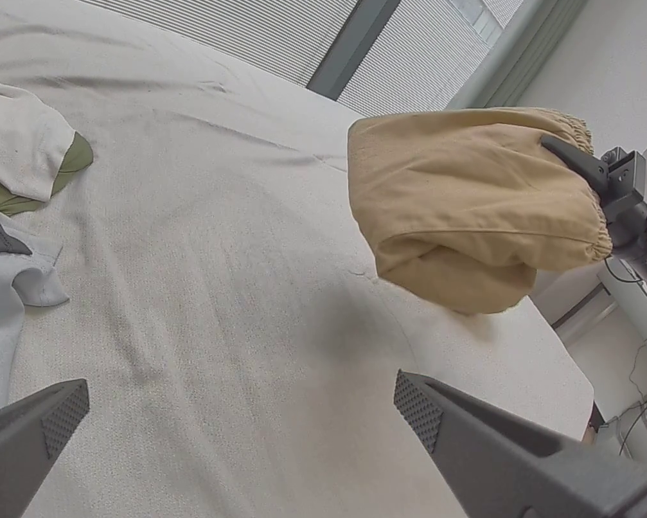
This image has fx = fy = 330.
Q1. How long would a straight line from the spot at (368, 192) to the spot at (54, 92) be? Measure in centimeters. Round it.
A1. 44 centimeters.

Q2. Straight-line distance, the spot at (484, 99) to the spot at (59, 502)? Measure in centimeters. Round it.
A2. 213 centimeters.

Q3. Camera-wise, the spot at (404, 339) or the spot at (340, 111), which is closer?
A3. The spot at (404, 339).

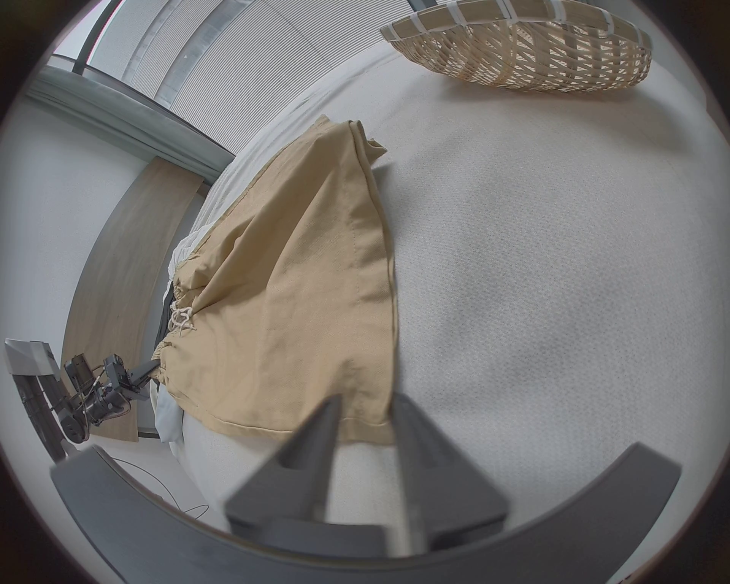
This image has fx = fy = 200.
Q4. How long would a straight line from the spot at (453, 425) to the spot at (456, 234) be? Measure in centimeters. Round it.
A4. 9 centimeters.

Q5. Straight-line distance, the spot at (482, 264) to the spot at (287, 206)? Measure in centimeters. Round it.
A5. 13 centimeters.

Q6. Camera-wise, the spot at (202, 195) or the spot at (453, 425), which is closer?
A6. The spot at (453, 425).

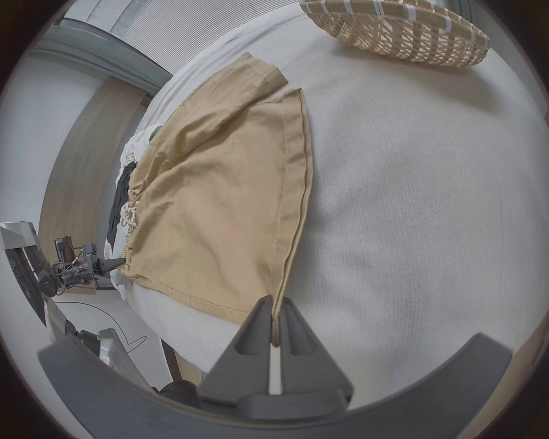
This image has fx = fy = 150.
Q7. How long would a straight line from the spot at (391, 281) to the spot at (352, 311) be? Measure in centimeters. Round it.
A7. 3 centimeters.

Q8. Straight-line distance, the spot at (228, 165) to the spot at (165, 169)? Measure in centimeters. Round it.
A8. 18 centimeters.

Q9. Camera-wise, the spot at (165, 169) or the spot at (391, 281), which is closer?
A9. The spot at (391, 281).

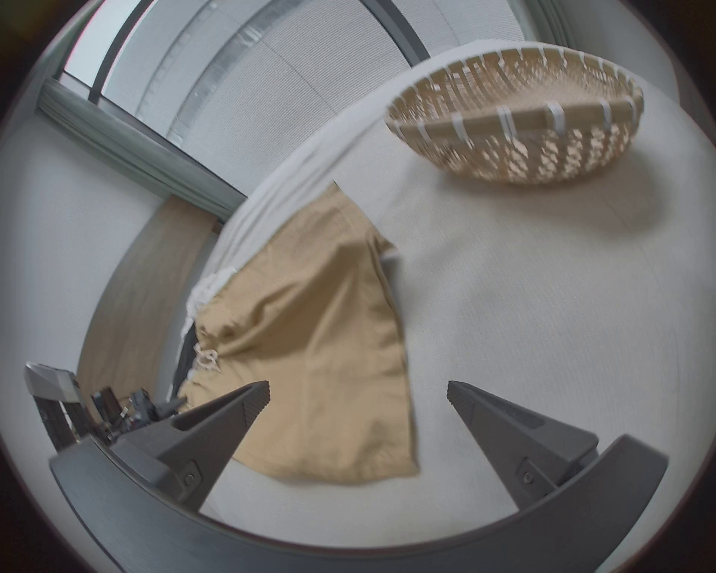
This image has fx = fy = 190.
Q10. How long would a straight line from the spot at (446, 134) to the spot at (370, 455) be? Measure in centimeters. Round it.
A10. 22 centimeters.

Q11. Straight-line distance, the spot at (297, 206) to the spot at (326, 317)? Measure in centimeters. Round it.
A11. 32 centimeters.

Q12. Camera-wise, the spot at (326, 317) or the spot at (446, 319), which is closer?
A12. The spot at (446, 319).

